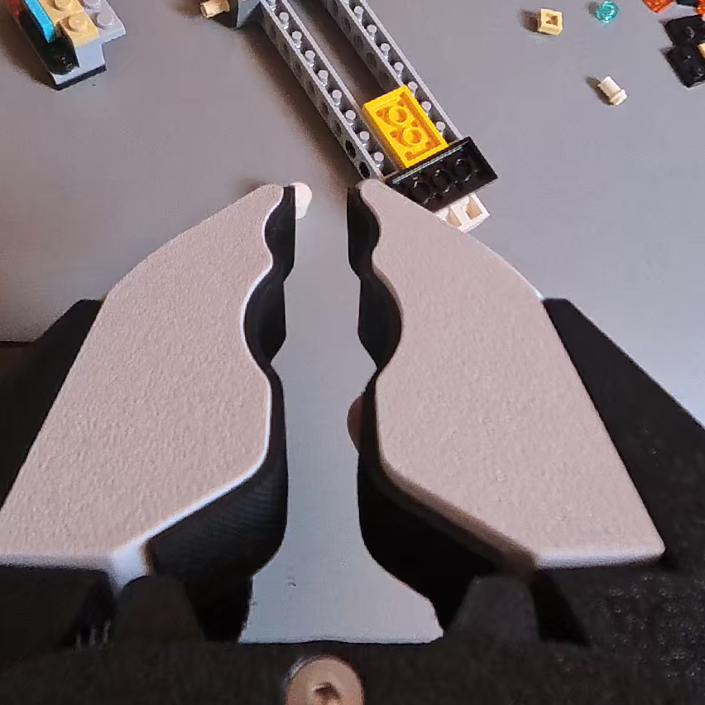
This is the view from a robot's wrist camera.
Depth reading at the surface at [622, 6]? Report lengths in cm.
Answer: 24 cm
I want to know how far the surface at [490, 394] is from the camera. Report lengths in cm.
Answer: 8 cm
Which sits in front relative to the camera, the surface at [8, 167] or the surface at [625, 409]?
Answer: the surface at [625, 409]
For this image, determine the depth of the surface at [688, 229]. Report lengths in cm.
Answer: 23 cm
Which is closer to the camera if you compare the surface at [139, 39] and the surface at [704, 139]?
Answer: the surface at [139, 39]
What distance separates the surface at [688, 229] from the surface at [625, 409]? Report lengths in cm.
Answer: 17 cm
